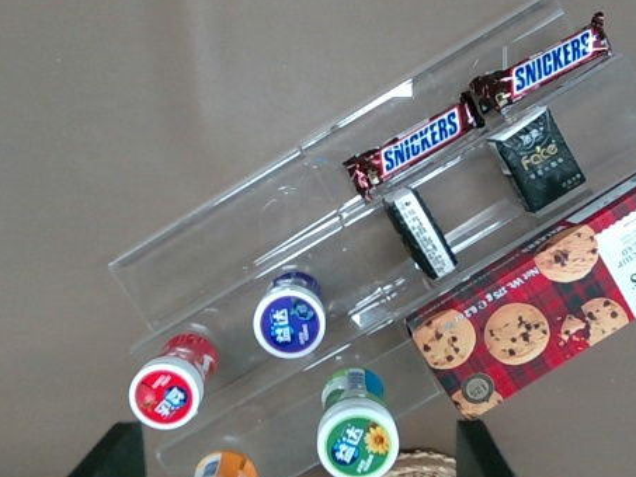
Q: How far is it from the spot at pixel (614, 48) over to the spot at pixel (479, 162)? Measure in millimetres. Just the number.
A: 174
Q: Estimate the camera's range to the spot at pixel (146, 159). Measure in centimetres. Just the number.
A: 57.8
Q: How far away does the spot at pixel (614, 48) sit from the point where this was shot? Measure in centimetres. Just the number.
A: 55.2
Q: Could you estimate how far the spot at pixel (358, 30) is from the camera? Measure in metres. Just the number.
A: 0.559
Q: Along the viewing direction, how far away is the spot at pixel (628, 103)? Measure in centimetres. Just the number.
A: 56.0
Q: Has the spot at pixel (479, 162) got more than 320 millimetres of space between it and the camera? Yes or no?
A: Yes.
